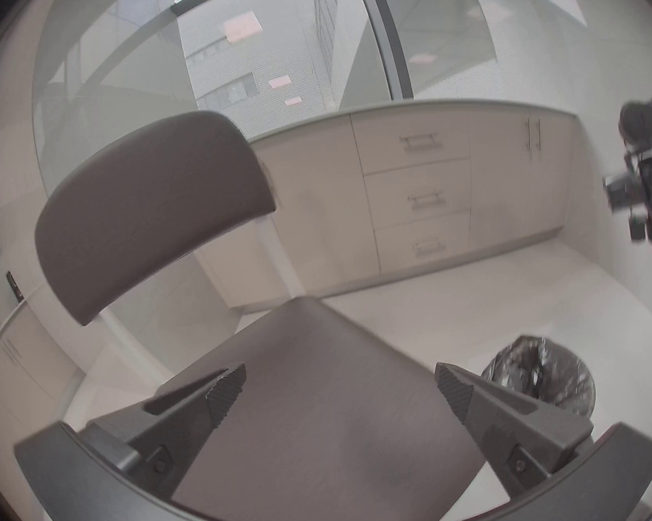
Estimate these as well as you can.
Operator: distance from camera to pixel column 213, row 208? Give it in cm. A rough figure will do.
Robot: 28 cm
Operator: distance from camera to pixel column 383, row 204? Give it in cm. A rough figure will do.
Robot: 75 cm
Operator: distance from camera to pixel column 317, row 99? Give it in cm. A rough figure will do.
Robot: 107 cm
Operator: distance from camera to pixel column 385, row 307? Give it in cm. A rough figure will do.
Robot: 88 cm
